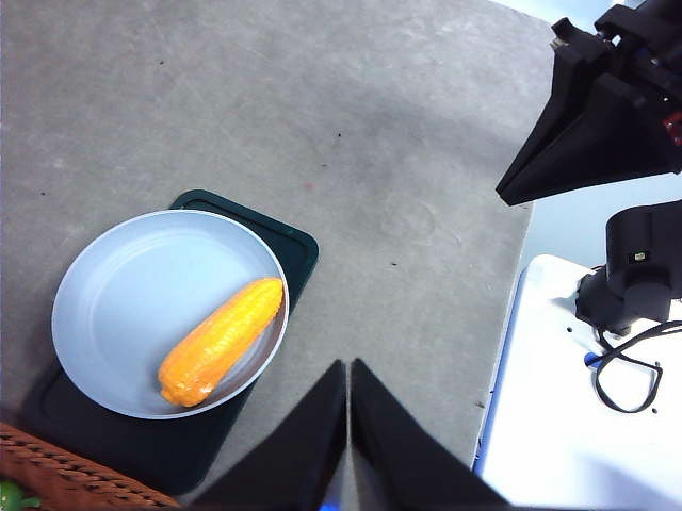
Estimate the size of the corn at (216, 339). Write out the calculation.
Actual size ~ 13.6 cm
Edges: (166, 399), (271, 277)
Size in pixels = sqrt((271 - 166)**2 + (399 - 277)**2) = 161 px
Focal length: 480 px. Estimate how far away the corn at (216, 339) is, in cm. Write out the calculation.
Distance from the camera = focal length * actual size / size in pixels = 480 * 13.6 / 161 = 40.5 cm
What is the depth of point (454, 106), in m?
0.661
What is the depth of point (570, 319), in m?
0.518
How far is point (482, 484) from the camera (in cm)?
7.1
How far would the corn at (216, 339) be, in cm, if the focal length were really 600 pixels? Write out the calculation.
Distance from the camera = focal length * actual size / size in pixels = 600 * 13.6 / 161 = 50.7 cm
